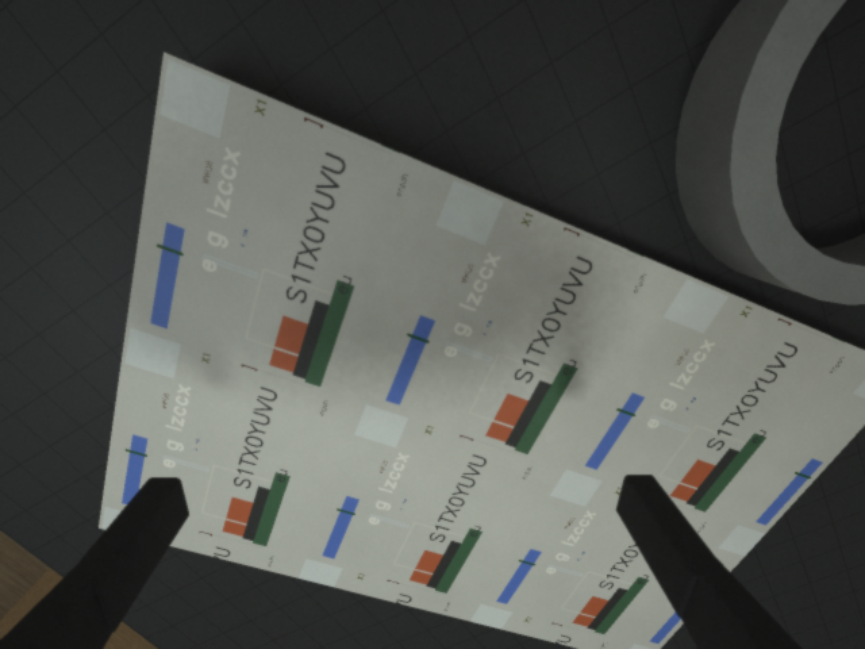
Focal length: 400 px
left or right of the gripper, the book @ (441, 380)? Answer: Should be right.
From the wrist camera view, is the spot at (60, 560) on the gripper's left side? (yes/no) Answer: yes
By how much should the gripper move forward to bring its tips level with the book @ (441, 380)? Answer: Looks like 4.1 centimeters.
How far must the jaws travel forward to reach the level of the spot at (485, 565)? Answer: That'd be 4.0 centimeters.
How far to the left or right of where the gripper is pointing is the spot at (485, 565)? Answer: 2.9 centimeters to the right, approximately.
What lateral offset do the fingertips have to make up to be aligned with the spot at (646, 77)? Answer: Just about 7.0 centimeters to the right.
